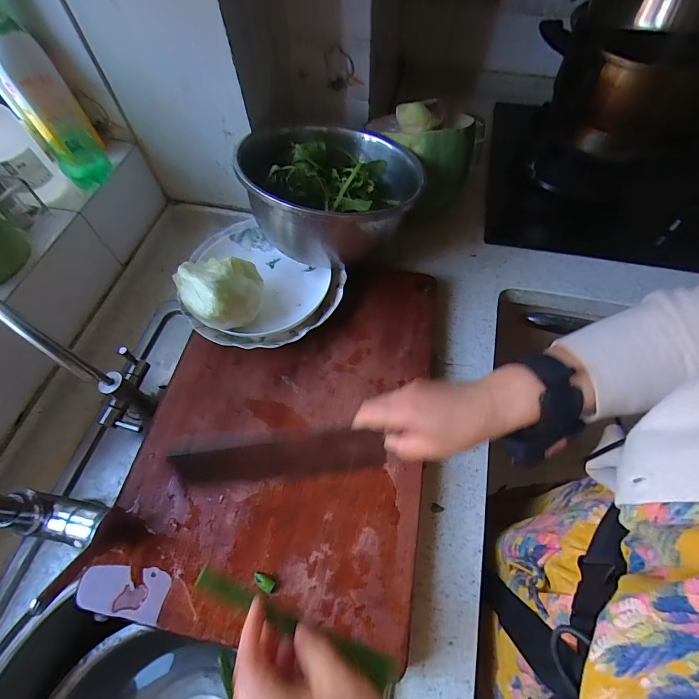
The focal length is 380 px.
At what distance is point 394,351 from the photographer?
52.2 centimetres

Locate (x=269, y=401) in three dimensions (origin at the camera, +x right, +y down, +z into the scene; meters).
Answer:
(-0.103, 0.067, 0.483)

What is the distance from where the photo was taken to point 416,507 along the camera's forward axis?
42.3 centimetres

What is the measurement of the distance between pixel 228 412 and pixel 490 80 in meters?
0.937

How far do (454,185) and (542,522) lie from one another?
51.3 cm

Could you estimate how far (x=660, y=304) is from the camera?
0.309 metres

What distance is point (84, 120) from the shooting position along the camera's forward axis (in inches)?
21.23

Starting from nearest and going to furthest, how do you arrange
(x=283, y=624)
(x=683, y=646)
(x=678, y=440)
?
(x=683, y=646)
(x=678, y=440)
(x=283, y=624)

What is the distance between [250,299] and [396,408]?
24.8cm

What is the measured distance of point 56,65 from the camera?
49.1 cm

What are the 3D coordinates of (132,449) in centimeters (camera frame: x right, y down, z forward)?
(-28.7, 13.3, 50.1)

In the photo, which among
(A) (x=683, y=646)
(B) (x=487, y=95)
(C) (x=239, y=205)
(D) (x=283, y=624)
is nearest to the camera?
(A) (x=683, y=646)

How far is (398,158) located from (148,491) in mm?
556

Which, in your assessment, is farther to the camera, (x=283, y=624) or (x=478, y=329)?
(x=478, y=329)

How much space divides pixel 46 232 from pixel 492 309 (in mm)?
638

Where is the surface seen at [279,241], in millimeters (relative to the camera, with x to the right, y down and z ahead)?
(-91, -140, 494)

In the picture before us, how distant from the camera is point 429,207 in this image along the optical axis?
635mm

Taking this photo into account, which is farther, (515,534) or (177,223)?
(177,223)

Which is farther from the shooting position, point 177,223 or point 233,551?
point 177,223

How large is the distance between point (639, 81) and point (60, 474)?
0.965 meters

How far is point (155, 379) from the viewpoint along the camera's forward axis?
1.806ft

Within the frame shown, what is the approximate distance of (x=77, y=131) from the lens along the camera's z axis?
0.518 meters

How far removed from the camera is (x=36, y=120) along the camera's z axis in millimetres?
501
